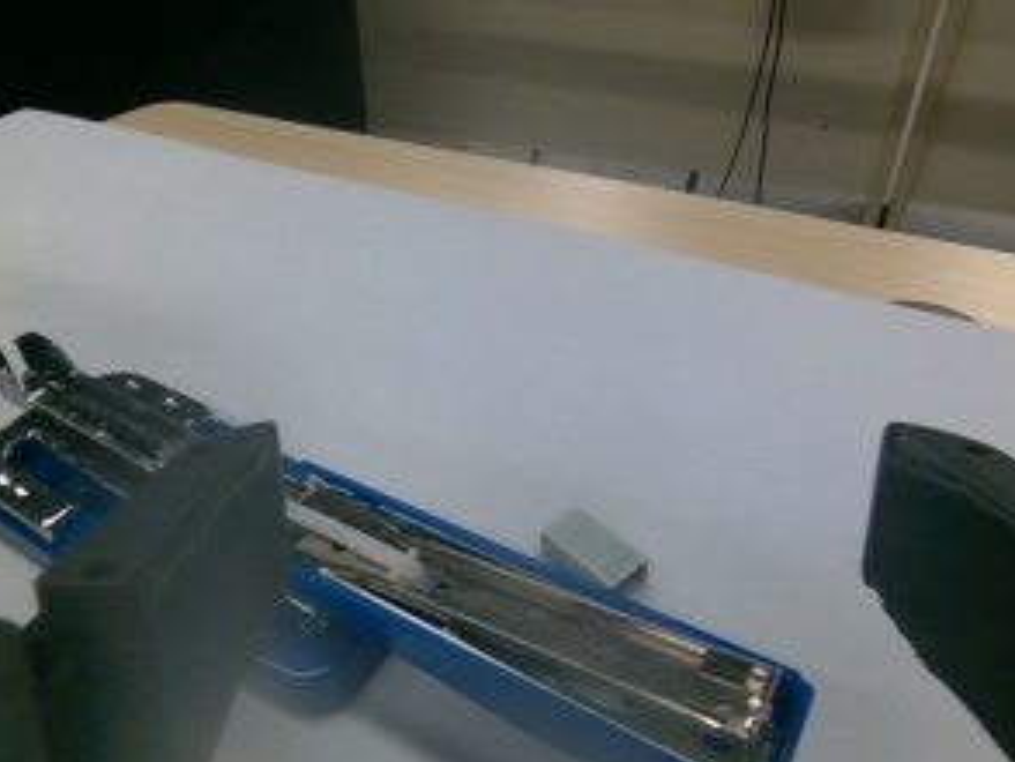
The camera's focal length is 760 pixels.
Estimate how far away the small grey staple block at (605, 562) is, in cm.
18.3
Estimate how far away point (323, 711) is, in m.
0.16
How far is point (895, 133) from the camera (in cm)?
121.2
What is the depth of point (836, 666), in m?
0.16
